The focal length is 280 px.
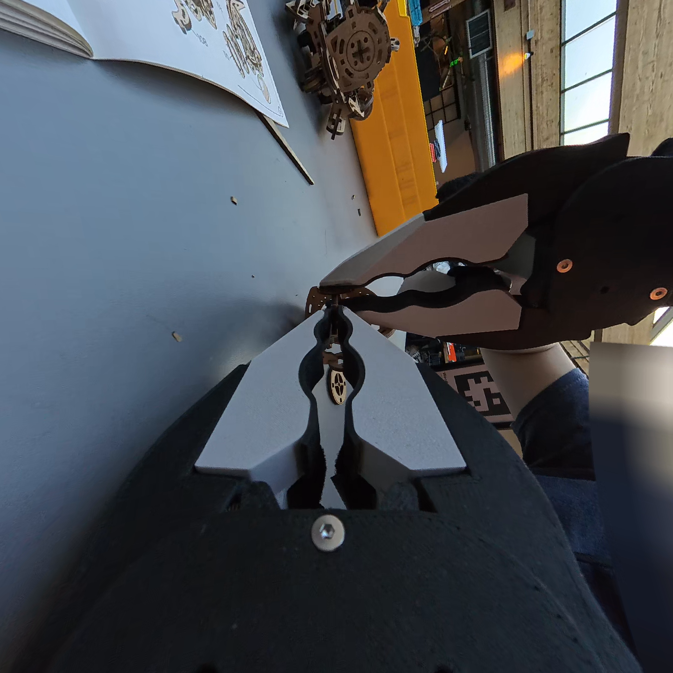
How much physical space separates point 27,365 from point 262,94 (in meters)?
0.196

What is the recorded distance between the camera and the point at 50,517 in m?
0.061

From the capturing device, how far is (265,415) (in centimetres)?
7.7

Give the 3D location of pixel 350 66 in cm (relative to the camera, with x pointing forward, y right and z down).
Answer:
(24.8, 1.2, -23.7)

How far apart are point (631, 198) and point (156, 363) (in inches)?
7.09

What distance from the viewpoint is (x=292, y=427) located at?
0.074 meters

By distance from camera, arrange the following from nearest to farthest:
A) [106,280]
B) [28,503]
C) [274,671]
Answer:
1. [274,671]
2. [28,503]
3. [106,280]

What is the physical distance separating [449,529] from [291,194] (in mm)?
207

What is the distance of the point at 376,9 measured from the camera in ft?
0.739

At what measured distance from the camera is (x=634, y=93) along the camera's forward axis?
287.2cm

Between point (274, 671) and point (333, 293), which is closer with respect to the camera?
point (274, 671)

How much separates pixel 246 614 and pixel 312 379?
0.067 meters

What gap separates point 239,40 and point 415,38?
6.519m

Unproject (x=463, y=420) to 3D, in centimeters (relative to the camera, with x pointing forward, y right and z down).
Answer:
(7.6, 3.4, 2.3)

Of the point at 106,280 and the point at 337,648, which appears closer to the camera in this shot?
the point at 337,648

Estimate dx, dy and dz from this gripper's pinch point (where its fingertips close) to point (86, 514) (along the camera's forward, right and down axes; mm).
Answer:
(-86, -59, 56)

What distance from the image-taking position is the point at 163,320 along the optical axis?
0.307 ft

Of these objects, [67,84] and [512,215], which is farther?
[512,215]

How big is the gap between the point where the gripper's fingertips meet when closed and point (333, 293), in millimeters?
13

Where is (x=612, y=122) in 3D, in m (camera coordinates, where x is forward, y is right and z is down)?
(3.065, 2.996, -2.323)

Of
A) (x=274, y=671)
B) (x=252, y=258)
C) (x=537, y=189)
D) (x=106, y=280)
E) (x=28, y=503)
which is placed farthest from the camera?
(x=252, y=258)

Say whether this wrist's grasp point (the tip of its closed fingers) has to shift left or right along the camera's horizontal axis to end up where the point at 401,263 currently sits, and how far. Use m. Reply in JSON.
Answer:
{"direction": "right", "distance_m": 0.033}

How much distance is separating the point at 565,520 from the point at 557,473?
6.2 cm

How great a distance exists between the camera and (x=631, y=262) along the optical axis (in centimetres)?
11.9

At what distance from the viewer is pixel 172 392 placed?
0.302 ft

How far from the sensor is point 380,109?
1.303ft

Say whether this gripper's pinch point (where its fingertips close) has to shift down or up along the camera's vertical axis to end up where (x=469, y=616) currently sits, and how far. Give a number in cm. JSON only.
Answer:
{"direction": "down", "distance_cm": 5.5}
